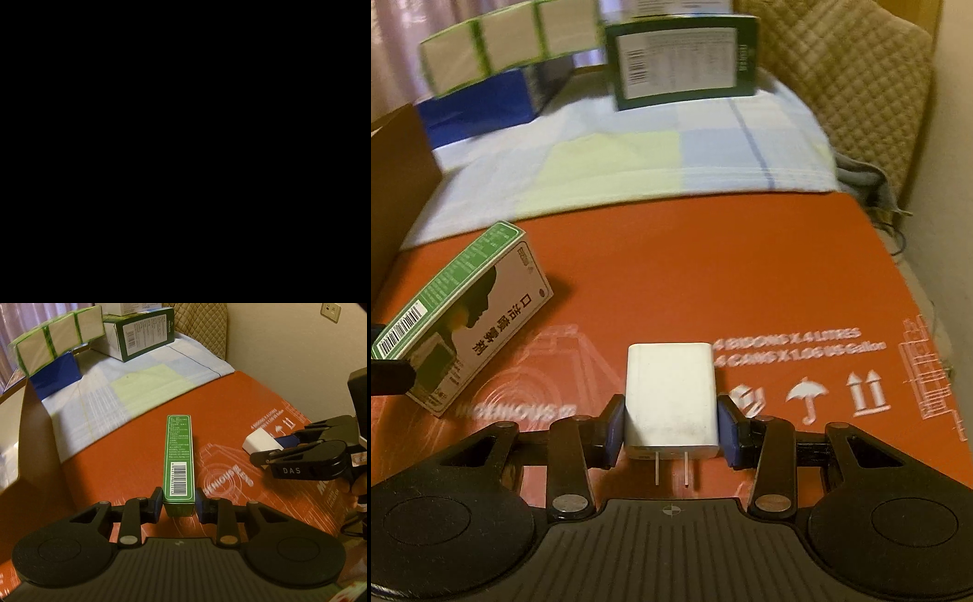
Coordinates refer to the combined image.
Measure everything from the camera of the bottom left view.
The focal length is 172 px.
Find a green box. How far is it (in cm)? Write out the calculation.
Pixel: (179, 459)
Edges: (163, 466), (193, 466)
Size in the image = 193 - 163 = 30 px
Actual size ~ 2.8 cm
Distance = focal length * actual size / size in the image = 172 * 2.8 / 30 = 16.1 cm
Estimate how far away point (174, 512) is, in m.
0.157
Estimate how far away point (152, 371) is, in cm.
38.0
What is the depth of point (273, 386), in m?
0.774
